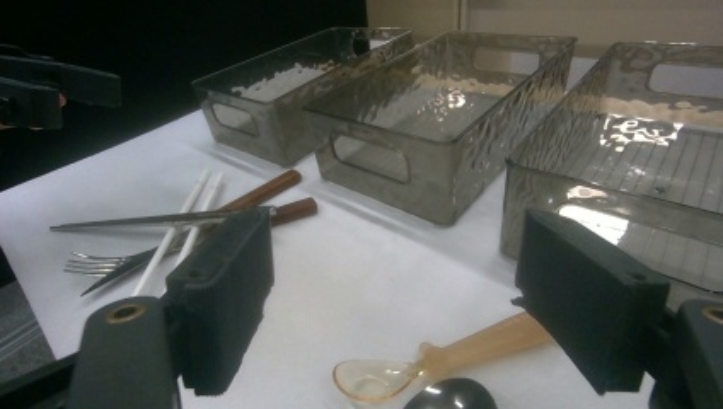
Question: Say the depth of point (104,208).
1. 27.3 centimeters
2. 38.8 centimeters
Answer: 2

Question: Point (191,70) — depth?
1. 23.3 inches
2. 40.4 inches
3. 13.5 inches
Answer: 2

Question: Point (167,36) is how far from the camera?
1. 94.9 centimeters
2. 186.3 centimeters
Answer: 1

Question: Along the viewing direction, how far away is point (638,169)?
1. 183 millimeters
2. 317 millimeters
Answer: 2

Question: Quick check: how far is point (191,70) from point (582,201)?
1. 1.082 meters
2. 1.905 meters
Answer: 1

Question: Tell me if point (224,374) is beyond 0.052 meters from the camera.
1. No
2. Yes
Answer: 2

